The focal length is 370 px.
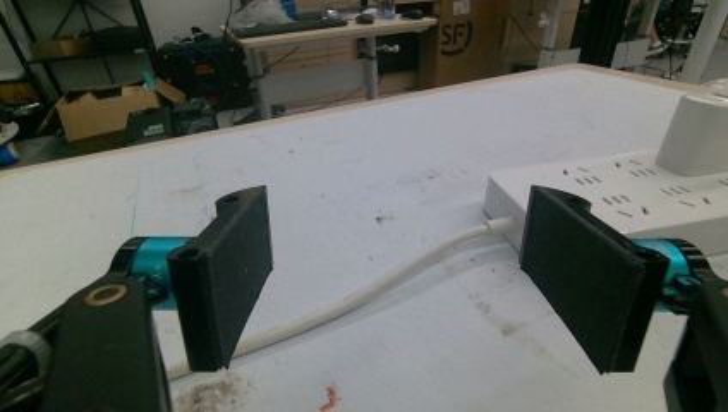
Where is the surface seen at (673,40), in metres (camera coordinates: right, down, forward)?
(1.979, -1.060, 2.368)

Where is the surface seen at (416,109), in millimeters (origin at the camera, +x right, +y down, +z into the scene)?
(67, -125, 479)

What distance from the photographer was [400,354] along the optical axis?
17.8cm

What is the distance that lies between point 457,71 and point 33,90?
110.83 inches

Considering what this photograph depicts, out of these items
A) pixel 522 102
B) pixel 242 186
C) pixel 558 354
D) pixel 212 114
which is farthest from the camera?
pixel 212 114

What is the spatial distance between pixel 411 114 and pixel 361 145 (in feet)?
0.35

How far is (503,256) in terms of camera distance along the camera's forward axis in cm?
23.4

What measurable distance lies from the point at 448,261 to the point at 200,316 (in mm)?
183

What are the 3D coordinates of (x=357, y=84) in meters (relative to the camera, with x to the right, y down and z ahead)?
(-0.035, -0.655, 2.019)

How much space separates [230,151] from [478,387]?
33.0cm

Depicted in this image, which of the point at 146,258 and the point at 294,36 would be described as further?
the point at 294,36

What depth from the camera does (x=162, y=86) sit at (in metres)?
2.26

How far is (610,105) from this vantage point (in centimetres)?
45.6

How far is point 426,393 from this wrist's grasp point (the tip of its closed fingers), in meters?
0.09

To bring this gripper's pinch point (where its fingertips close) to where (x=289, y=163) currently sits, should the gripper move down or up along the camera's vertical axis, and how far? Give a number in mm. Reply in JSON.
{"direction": "up", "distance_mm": 48}

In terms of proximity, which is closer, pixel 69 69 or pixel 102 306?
pixel 102 306

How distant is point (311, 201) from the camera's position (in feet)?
0.99

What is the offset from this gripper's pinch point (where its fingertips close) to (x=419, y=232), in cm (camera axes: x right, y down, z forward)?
(2.9, 1.1, 14.5)

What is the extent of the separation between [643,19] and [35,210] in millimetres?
3020

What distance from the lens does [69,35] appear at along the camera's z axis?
98.28 inches

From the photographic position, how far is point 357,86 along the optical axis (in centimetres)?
202.1

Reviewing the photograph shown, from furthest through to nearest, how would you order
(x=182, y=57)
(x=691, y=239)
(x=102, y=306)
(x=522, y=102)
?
(x=182, y=57) > (x=522, y=102) > (x=691, y=239) > (x=102, y=306)

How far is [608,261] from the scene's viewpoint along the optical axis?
73 mm

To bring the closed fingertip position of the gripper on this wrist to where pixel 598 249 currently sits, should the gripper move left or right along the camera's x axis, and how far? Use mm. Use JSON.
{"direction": "right", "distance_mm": 39}

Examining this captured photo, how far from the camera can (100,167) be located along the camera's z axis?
14.91 inches

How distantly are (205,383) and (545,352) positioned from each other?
159mm

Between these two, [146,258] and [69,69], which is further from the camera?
[69,69]
